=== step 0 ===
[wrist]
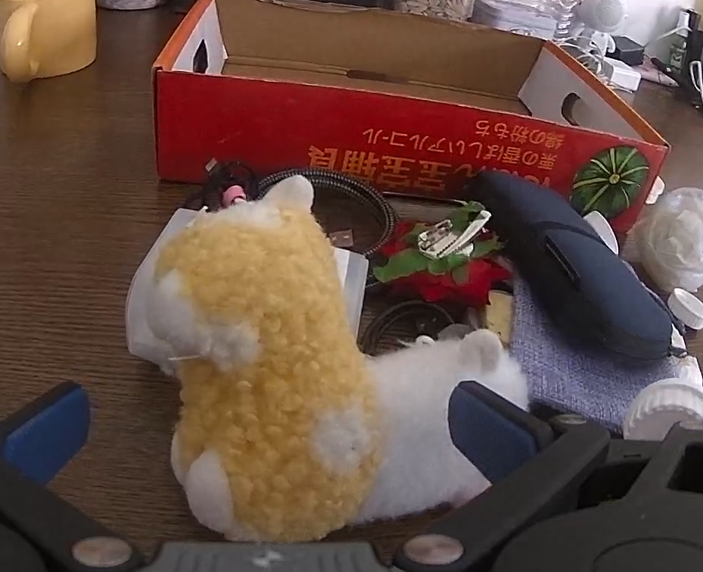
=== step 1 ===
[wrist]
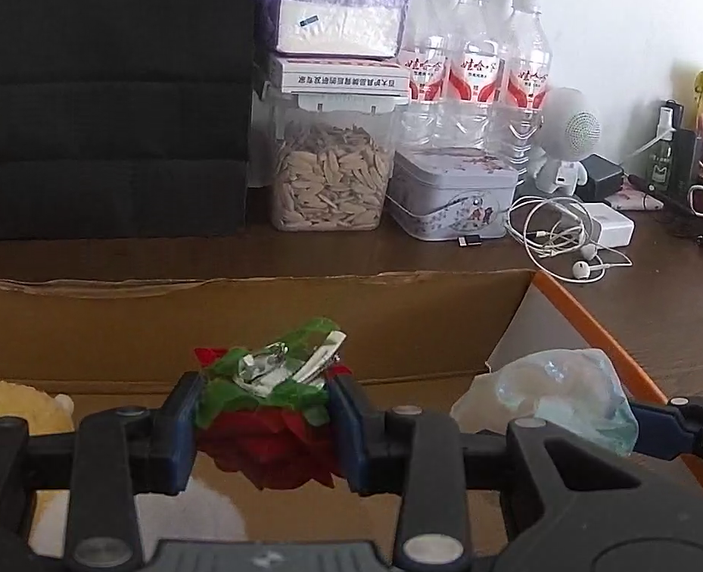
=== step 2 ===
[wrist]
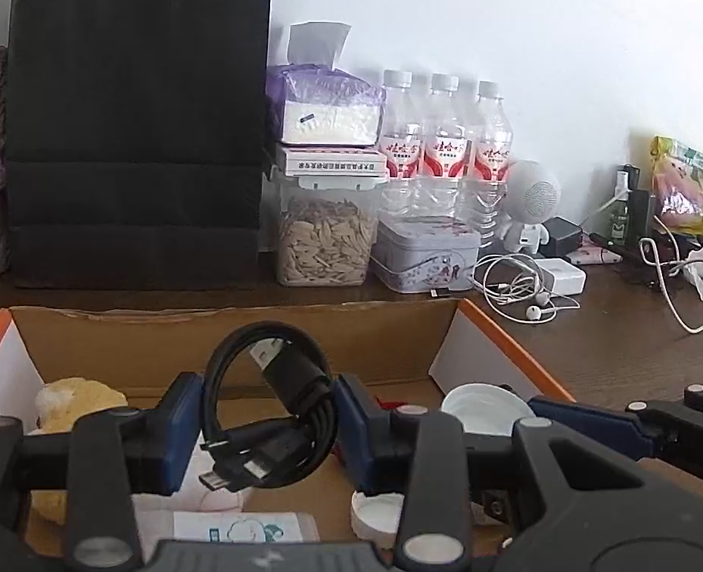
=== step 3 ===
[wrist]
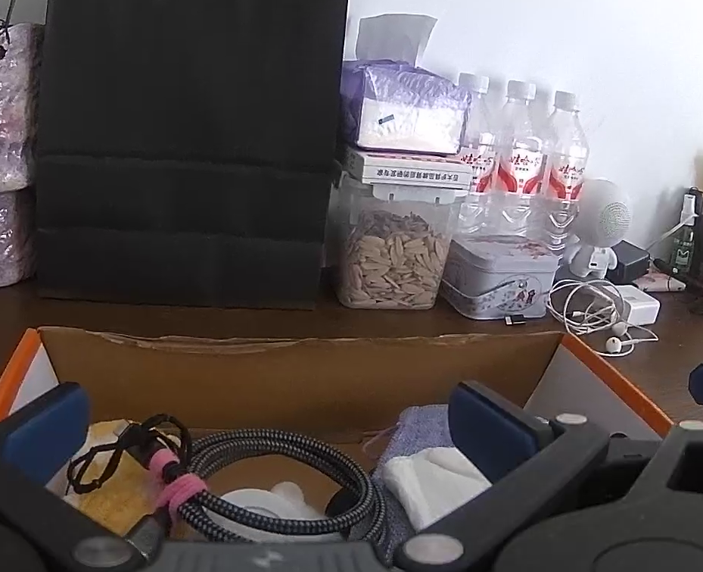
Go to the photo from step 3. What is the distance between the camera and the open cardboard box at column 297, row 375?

The depth is 316 millimeters.

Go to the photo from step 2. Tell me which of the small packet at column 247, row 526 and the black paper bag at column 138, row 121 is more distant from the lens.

the black paper bag

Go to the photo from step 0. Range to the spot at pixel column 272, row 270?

146 millimeters, roughly.

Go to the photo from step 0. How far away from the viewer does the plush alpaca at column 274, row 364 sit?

Close to 145 millimeters.

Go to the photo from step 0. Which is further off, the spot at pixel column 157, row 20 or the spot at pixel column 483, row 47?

The spot at pixel column 157, row 20 is more distant.

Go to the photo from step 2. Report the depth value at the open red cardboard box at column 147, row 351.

It's about 363 millimeters away.

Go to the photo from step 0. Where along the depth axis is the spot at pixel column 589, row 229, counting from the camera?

Looks like 287 millimeters.

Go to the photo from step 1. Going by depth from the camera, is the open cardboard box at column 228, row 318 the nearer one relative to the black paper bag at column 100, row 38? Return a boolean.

true

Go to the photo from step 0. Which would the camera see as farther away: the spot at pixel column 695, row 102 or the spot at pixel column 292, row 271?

The spot at pixel column 695, row 102 is deeper.

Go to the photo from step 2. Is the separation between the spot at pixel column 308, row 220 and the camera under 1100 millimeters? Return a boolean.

true

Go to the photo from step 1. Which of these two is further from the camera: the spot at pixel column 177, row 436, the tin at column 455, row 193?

The tin at column 455, row 193.

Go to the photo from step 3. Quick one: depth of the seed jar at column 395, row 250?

Around 511 millimeters.

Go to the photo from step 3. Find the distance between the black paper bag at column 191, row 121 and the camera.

Roughly 436 millimeters from the viewpoint.

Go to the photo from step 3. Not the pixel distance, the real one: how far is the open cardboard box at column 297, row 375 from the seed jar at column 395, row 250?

My estimate is 223 millimeters.

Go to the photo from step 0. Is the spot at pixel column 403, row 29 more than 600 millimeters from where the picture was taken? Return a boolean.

false

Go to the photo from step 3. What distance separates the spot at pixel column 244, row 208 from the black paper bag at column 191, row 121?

Somewhere around 86 millimeters.

